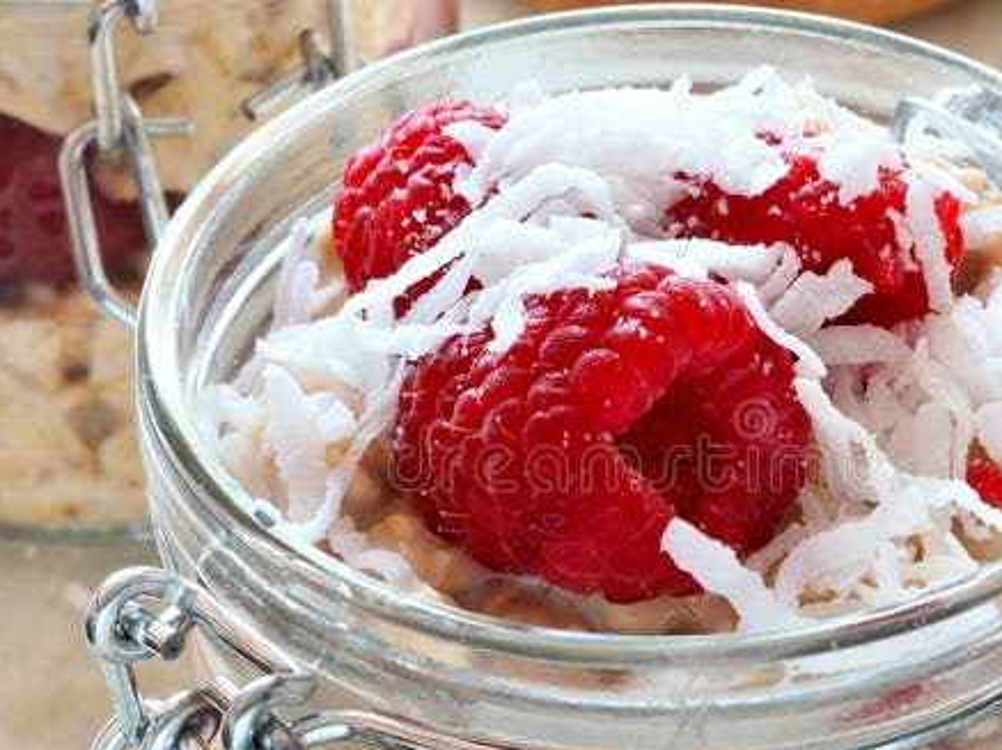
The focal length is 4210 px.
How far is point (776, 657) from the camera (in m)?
0.295
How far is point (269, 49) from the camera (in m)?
0.391
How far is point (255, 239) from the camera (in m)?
0.346
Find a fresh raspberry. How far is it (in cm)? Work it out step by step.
Position in the image: (604, 434)
Edges: (393, 471), (796, 402)
Apparent span = √((796 − 393)² + (471 − 402)²) = 409 px
True span ≈ 3.0 cm
Distance = focal length × true span / apparent span = 4210 × 3.0 / 409 = 30.9 cm
